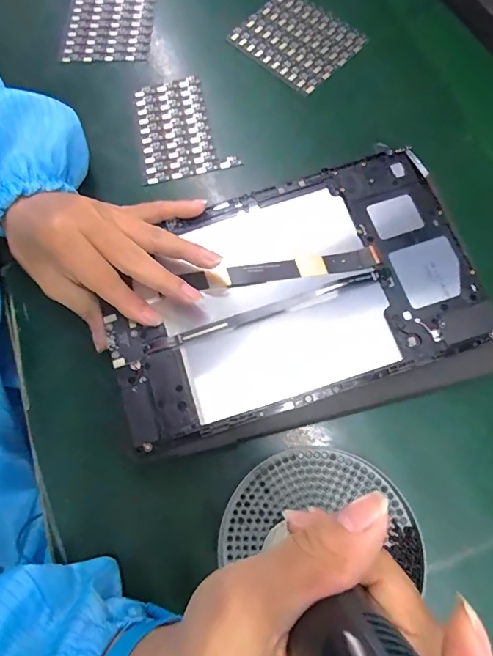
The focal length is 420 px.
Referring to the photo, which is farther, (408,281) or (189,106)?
(189,106)

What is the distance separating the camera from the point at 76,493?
0.28m

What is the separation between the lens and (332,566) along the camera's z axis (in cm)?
13.2

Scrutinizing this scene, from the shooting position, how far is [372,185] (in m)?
0.29

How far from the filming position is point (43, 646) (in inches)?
8.90

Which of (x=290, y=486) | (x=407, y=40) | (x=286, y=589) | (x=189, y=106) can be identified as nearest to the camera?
(x=286, y=589)

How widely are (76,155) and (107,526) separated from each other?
26.6 cm

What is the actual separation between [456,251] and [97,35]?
0.37 metres

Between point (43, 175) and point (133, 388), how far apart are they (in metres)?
0.16

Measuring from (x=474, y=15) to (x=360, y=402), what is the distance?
35.0 cm

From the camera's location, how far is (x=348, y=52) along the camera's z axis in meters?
0.36

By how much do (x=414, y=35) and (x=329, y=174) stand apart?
0.21m

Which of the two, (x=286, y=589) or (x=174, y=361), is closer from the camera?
(x=286, y=589)

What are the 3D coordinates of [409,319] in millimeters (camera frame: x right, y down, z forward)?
(102, -5, 263)

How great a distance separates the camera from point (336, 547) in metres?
0.14

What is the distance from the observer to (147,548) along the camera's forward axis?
267 millimetres

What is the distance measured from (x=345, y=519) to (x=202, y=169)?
28.2cm

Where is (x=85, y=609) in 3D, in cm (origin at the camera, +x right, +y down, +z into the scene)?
(-8.0, 14.0, 21.0)

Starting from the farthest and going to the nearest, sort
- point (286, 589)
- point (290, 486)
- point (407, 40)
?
point (407, 40) > point (290, 486) > point (286, 589)

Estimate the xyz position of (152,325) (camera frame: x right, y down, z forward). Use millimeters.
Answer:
(-61, -2, 273)

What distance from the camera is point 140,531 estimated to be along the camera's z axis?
27.2 cm

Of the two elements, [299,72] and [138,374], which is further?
[299,72]

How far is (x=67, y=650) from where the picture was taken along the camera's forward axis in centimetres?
19.5
